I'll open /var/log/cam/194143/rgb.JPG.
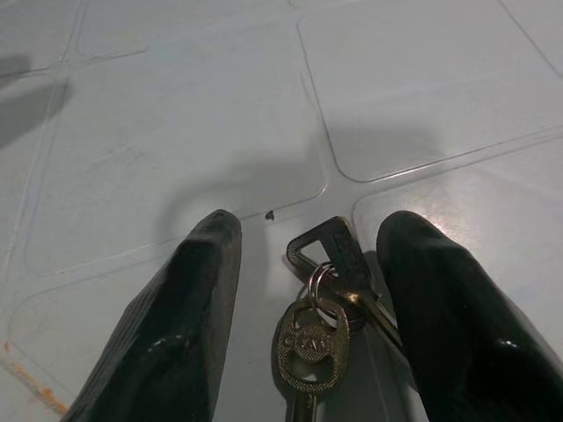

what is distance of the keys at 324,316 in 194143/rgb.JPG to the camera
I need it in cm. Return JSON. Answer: {"answer_cm": 9.9}
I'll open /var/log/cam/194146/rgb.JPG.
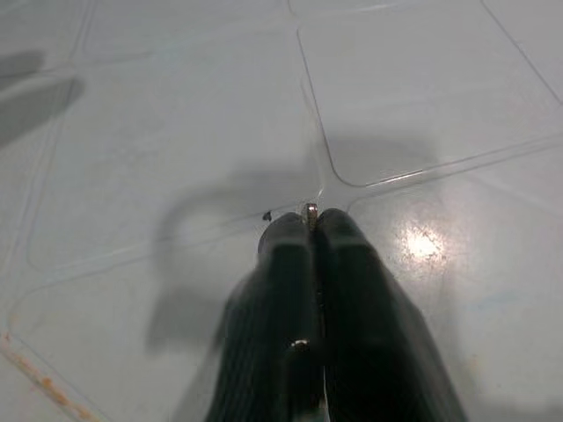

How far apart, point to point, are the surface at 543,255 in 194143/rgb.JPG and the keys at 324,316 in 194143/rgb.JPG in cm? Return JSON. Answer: {"answer_cm": 7.0}
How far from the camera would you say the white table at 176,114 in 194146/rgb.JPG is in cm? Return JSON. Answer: {"answer_cm": 15.2}
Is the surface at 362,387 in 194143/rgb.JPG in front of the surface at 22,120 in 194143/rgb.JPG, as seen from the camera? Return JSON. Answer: {"answer": true}
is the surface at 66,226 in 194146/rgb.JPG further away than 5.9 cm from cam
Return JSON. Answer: {"answer": true}
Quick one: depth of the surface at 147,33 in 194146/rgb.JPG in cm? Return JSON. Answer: {"answer_cm": 18.7}
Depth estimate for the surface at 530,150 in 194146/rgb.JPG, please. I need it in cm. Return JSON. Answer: {"answer_cm": 13.7}
